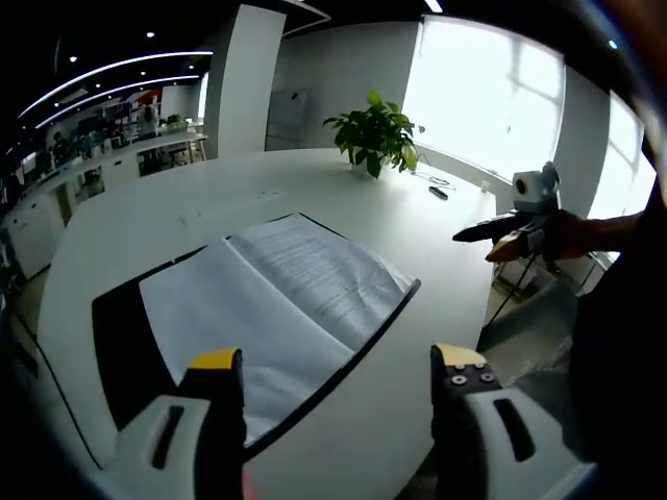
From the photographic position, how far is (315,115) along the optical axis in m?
2.717

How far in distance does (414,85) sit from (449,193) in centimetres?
183.6

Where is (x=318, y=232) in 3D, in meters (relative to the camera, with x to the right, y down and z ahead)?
(-0.036, -0.034, 0.437)

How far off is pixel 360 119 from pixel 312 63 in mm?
2802

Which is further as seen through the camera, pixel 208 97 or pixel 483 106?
pixel 208 97

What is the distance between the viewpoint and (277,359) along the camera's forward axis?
0.690 ft

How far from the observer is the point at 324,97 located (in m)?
2.520

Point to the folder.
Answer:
[121, 332]

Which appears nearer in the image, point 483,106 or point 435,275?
point 435,275

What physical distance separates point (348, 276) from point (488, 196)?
1.498m

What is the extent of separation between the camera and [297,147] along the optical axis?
10.167 feet

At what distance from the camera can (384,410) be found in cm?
18.0

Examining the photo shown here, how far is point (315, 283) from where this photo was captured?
1.026 feet

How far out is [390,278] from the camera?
33.8 centimetres

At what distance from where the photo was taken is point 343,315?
274 mm

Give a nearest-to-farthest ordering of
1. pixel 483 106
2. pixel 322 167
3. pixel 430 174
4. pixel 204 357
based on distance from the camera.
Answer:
pixel 204 357
pixel 322 167
pixel 430 174
pixel 483 106

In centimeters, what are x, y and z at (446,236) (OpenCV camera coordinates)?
(30.0, -3.6, 54.5)

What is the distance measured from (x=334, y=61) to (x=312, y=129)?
1.109 meters
